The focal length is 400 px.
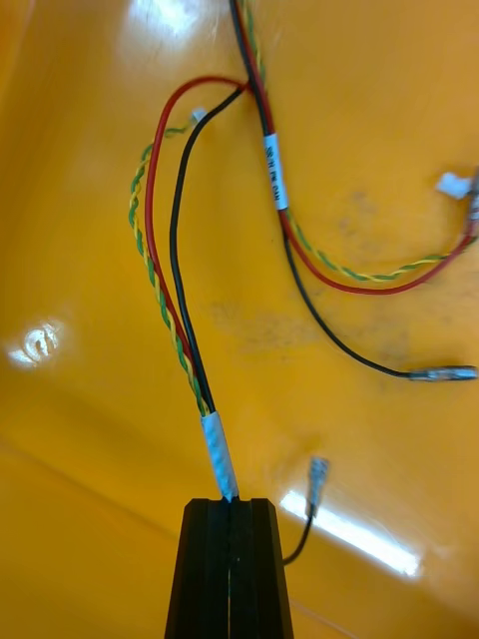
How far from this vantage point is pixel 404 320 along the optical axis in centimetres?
14.1

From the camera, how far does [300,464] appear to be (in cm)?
16.3

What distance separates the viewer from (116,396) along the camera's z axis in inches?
6.51

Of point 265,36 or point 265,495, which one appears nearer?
point 265,36

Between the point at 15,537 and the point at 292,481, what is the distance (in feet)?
0.366

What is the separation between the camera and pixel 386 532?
167 millimetres

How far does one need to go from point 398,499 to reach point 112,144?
177mm

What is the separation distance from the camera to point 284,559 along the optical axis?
7.01 inches

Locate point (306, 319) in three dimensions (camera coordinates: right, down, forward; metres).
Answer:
(0.028, 0.000, 0.146)

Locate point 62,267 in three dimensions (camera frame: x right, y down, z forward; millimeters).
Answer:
(-65, -20, 152)

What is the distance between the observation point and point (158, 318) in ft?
0.502

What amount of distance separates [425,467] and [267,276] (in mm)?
100

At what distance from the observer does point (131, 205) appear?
142 millimetres

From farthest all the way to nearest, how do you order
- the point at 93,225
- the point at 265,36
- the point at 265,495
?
the point at 265,495
the point at 93,225
the point at 265,36

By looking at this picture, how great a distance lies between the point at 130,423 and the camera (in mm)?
168

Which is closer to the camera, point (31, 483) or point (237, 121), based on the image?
point (237, 121)

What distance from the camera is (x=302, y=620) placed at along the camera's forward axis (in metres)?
0.180

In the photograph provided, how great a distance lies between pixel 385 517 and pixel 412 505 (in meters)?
0.012

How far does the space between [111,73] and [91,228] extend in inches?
2.06

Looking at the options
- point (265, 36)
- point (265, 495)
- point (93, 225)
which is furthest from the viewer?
point (265, 495)

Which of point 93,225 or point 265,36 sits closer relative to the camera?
point 265,36

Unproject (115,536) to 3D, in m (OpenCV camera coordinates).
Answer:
(-0.050, 0.094, 0.169)

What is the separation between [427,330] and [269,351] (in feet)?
0.188
